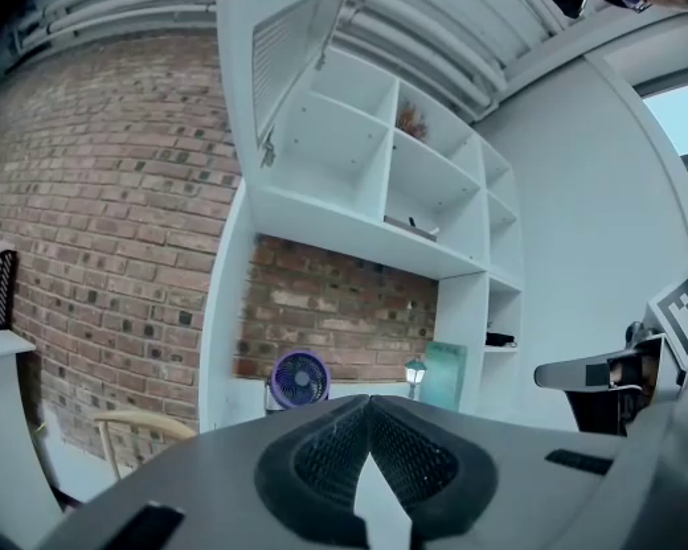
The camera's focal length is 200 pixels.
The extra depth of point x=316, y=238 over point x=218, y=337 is 8.9 in.
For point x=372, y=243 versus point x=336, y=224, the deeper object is point x=372, y=243.
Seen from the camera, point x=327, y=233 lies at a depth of 20.7 in.
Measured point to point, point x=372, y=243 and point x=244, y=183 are 13.4 in apart.
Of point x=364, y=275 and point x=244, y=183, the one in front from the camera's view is point x=244, y=183.
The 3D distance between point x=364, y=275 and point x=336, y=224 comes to 12.6 in.
